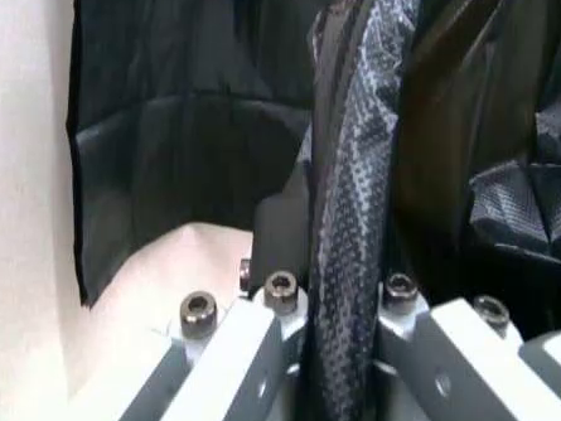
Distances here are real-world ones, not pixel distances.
From the point at (226, 259) to the point at (78, 27) it is 293 mm.
Seen from the camera, the point at (385, 358) lies at a depth of 94 mm.
The camera depth at the point at (78, 27) is 268 mm.
Of the point at (226, 259) and the point at (67, 319), the one farther from the camera is the point at (226, 259).
The point at (49, 245) sits 366 mm from the camera.
